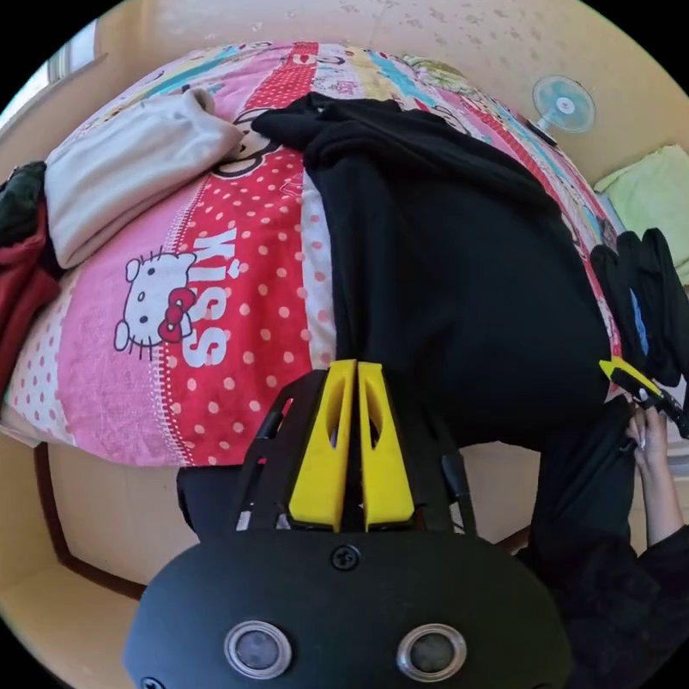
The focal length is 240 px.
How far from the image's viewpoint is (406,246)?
208 millimetres

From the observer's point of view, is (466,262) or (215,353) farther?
(466,262)

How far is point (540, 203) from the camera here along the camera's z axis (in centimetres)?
31.8

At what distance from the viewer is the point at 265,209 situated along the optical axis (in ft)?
0.690

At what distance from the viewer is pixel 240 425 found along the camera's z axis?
167 millimetres

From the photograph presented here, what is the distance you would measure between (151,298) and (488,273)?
334 millimetres

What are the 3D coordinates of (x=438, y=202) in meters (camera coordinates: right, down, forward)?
(0.117, -0.183, 0.268)

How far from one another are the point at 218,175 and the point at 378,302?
258 mm

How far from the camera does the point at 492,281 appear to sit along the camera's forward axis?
0.237m

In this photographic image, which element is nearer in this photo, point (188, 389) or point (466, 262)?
point (188, 389)

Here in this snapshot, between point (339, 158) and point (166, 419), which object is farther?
point (339, 158)

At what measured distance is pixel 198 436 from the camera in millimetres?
163

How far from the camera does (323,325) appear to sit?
0.183 m

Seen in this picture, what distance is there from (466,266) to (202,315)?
0.833ft

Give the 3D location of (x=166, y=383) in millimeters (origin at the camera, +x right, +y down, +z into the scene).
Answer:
(-139, 26, 157)

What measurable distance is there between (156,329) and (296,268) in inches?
4.92

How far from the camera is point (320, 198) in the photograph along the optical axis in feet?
0.736

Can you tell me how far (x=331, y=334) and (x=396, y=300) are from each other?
60 mm

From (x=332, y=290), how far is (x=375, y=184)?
121mm

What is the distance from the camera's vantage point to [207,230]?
196 mm

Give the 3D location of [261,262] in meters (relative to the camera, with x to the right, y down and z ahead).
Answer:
(-0.067, -0.066, 0.184)
